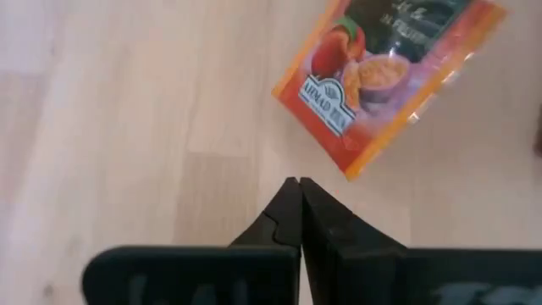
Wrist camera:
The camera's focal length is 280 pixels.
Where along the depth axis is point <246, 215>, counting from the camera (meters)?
0.157 m
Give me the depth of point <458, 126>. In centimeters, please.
17.2 cm
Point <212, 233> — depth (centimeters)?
15.5 cm
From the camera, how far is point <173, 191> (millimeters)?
159 mm
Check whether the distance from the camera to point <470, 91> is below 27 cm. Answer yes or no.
yes
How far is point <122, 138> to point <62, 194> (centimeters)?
4.5 cm
